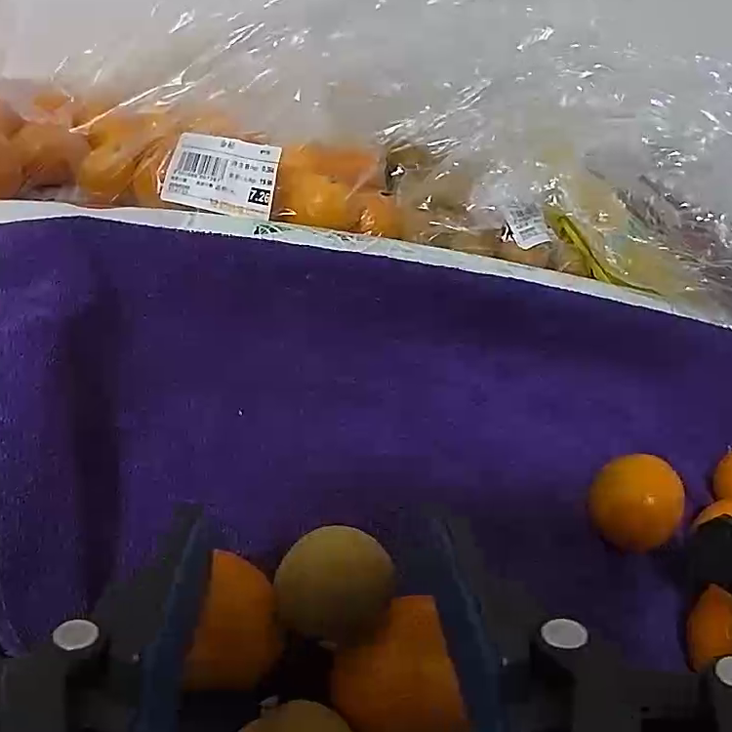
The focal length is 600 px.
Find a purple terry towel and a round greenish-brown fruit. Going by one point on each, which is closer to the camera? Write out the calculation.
Purple terry towel: pixel (330, 374), depth ≈ 21.8 cm
Round greenish-brown fruit: pixel (335, 586), depth ≈ 11.7 cm
Depths: 11.7 < 21.8
Closer: round greenish-brown fruit
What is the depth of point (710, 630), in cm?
14.4
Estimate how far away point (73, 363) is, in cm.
16.5
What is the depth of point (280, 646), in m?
0.125
